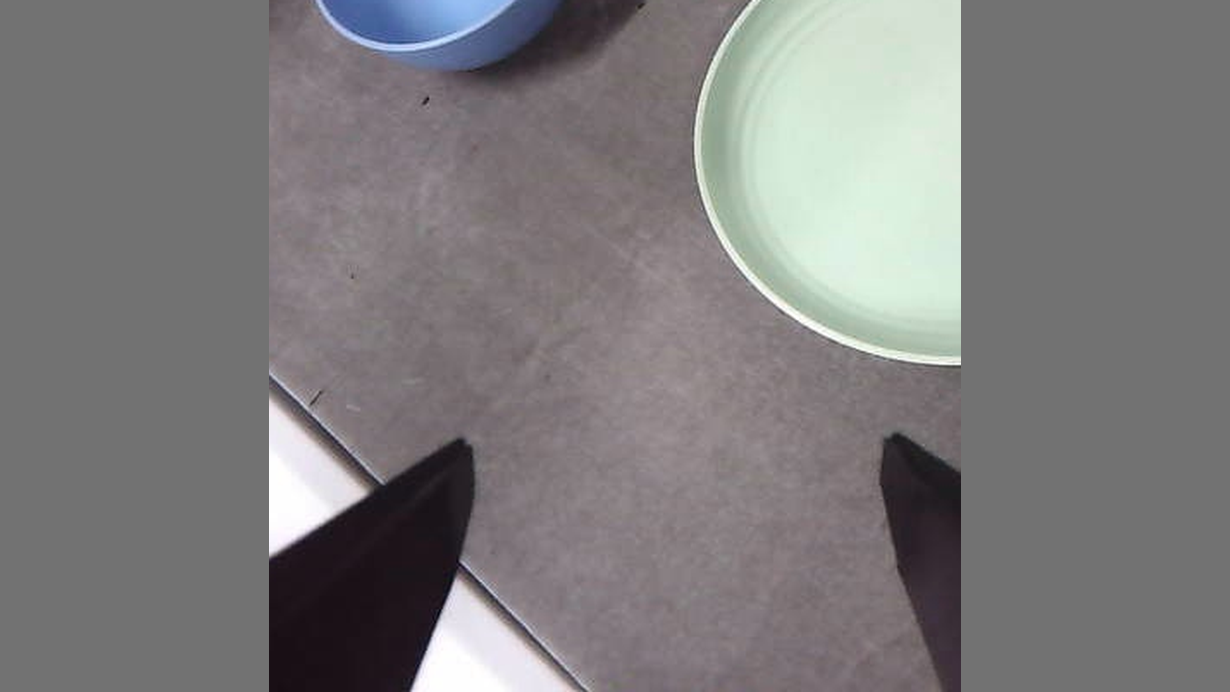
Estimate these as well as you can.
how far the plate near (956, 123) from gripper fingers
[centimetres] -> 25.8 cm
